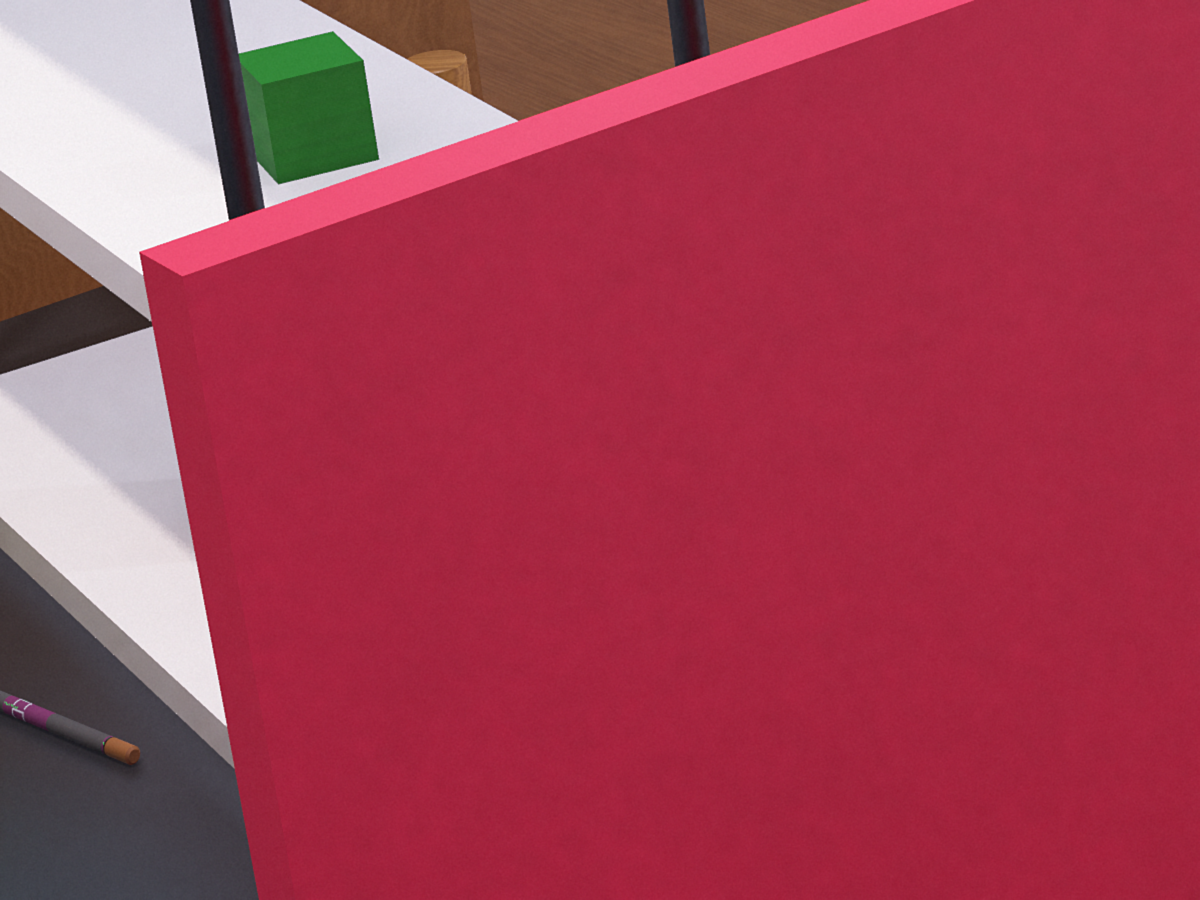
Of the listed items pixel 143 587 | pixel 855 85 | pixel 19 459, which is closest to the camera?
pixel 855 85

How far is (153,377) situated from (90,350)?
0.050 metres

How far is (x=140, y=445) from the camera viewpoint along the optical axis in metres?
1.770

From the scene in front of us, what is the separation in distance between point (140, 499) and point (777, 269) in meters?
0.803

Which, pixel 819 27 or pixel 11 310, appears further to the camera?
pixel 11 310

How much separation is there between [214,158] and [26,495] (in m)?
0.244

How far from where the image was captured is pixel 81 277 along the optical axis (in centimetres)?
205.5

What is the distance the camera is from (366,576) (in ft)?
3.009

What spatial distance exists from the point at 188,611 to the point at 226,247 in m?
0.752

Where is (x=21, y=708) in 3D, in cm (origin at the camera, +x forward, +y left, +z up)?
(159.0, 21.9, -9.8)

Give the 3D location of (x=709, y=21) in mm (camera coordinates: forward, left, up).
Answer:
(4910, -128, 501)

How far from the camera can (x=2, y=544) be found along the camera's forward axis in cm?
173.3

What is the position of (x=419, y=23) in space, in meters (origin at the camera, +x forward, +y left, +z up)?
(2.118, 0.091, 0.215)

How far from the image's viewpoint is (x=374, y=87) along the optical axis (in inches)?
63.07

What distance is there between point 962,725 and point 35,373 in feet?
2.954

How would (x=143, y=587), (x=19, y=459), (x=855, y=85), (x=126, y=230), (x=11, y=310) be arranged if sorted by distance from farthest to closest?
(x=11, y=310)
(x=19, y=459)
(x=143, y=587)
(x=126, y=230)
(x=855, y=85)

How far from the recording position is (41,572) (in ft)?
5.554

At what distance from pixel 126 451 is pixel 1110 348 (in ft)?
2.678

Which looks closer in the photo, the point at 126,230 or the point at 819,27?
the point at 819,27

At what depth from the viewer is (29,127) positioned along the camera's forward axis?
1610 millimetres

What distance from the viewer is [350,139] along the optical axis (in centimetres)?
152.3

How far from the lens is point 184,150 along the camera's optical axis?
1565 millimetres
